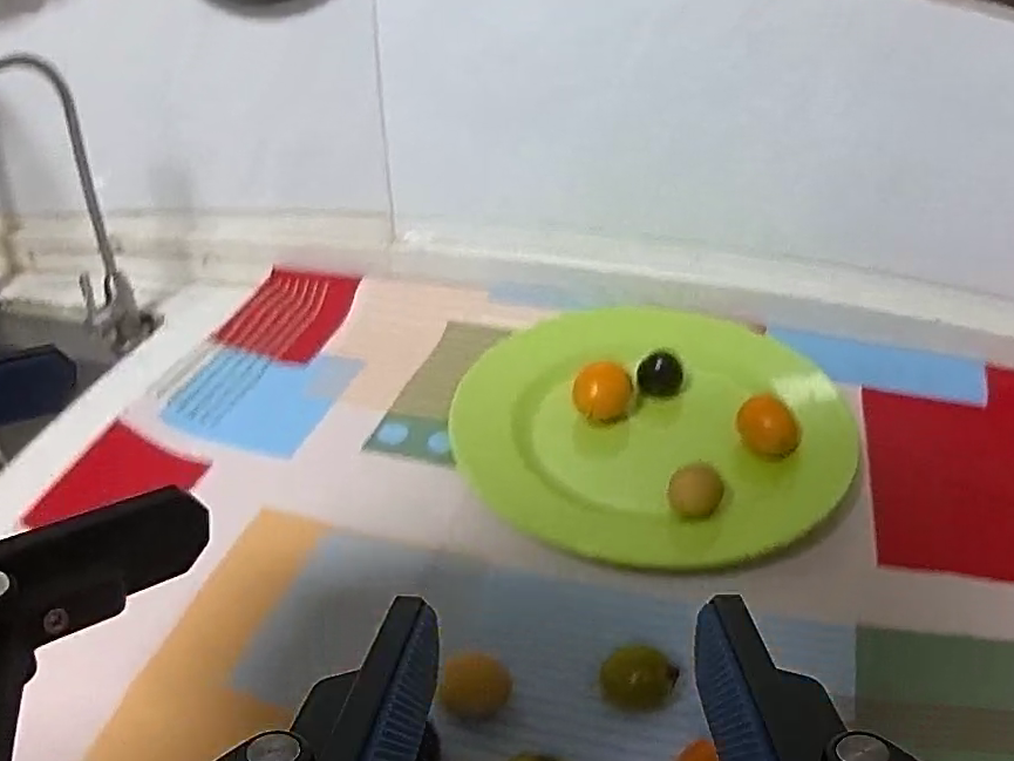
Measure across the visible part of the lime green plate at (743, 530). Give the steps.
Actual span ≈ 21.8 cm
Edges: (446, 423), (860, 455)
Span in the image = sqrt((860 - 446)^2 + (455 - 423)^2) = 415 px
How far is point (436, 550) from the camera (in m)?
0.33
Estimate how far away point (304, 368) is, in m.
0.45
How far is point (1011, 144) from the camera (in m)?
0.36
